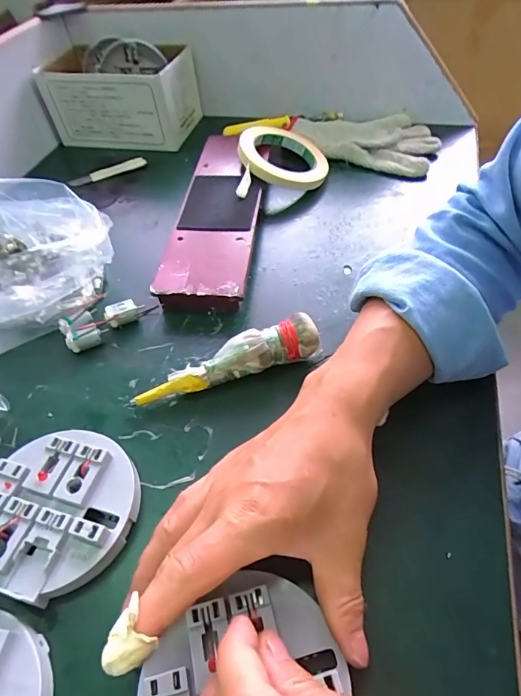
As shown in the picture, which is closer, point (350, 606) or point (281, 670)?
point (281, 670)

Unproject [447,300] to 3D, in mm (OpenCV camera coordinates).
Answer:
(126, -32, 286)

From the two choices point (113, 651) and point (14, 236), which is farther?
point (14, 236)

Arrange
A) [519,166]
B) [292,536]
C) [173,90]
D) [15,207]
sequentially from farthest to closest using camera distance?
1. [173,90]
2. [15,207]
3. [519,166]
4. [292,536]

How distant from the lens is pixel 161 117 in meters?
0.566

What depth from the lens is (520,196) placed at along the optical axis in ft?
0.968

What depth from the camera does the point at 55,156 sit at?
25.36 inches

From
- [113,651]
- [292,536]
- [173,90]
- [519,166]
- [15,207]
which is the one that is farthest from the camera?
[173,90]

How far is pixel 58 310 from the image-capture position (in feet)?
1.278

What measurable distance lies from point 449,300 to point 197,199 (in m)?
0.291

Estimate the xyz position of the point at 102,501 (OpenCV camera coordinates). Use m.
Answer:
(-0.102, 0.099, 0.274)

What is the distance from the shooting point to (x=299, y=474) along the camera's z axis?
22.8cm

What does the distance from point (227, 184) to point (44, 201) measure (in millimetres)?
190

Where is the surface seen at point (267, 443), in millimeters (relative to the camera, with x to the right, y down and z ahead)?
(4, 56, 248)

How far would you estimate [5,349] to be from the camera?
14.76 inches

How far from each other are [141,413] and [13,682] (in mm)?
168

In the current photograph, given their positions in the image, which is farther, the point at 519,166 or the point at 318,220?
the point at 318,220

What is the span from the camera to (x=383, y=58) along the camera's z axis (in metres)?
0.815

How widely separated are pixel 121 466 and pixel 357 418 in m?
0.162

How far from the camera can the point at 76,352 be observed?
36.9cm

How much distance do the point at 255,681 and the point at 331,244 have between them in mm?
372

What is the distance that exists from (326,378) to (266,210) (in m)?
0.306

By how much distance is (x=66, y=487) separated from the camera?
27.5 cm
